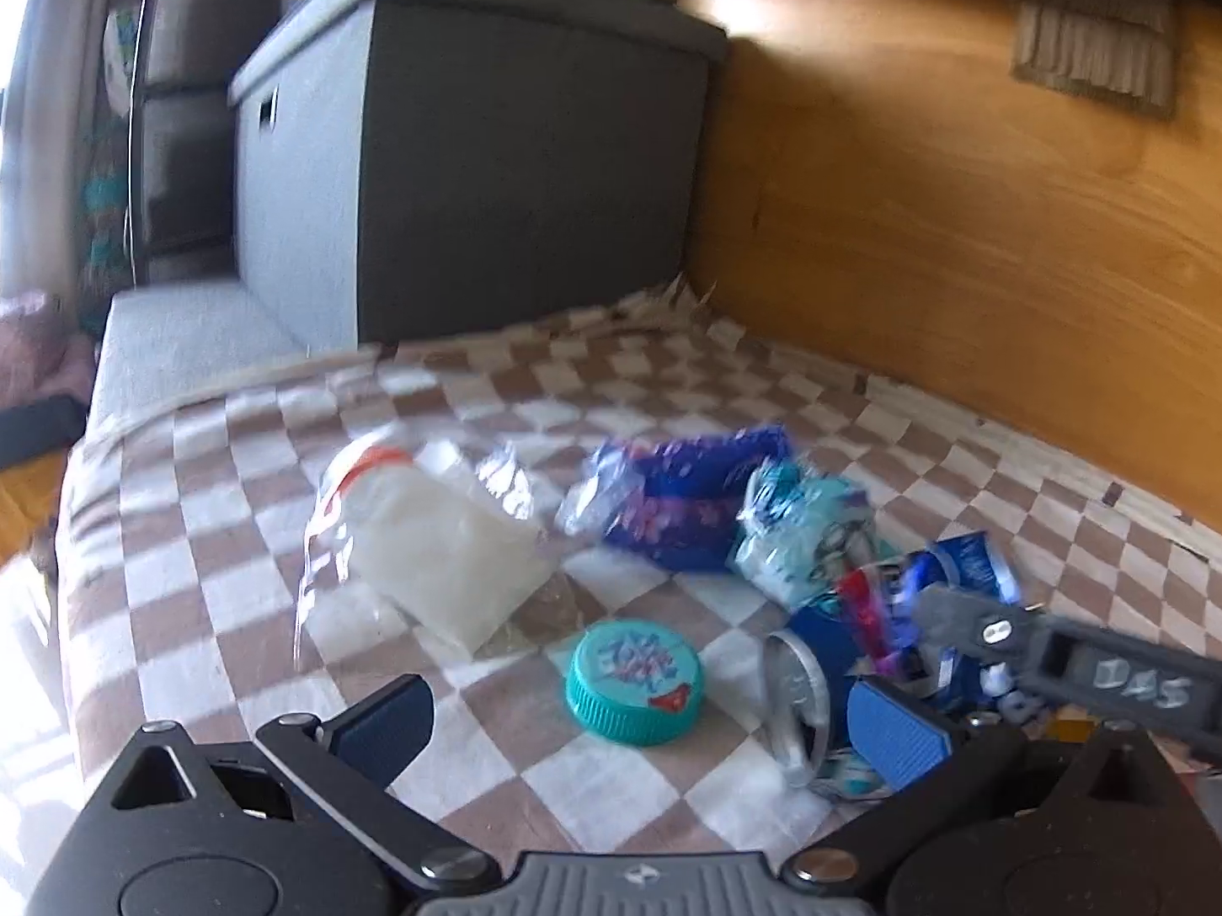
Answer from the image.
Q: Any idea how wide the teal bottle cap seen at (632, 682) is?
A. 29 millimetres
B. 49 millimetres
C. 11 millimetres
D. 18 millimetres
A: B. 49 millimetres
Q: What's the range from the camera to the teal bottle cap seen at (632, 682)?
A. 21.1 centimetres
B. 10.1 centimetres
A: A. 21.1 centimetres
